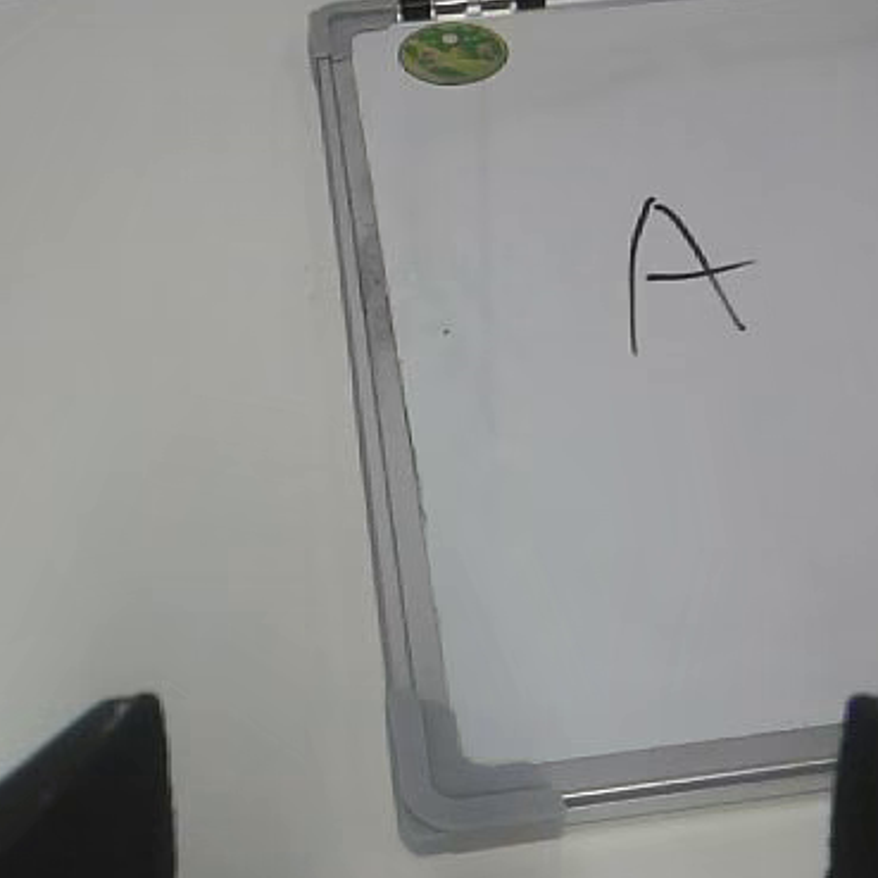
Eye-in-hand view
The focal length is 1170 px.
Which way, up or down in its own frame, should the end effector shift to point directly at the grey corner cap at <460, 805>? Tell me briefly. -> The gripper should go down.
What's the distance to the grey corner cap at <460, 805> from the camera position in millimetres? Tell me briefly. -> That's 349 millimeters.
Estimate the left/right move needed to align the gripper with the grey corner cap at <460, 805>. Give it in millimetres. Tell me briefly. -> 3 millimeters left, roughly.
